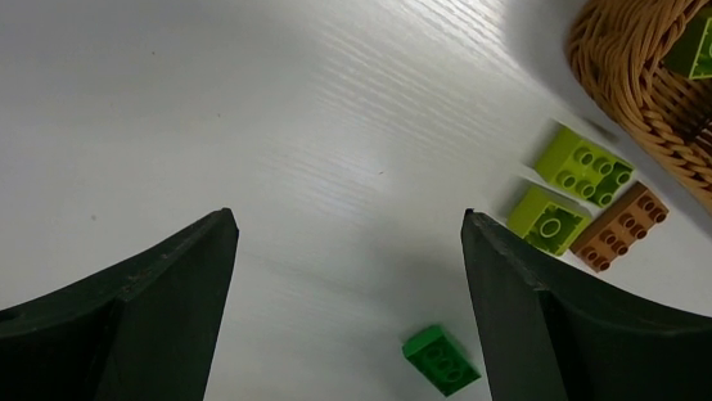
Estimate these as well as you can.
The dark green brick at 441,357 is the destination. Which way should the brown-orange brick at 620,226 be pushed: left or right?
Left.
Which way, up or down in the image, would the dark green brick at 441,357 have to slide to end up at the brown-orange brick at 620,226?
Up.
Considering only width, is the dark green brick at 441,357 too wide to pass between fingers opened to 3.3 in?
Nope.
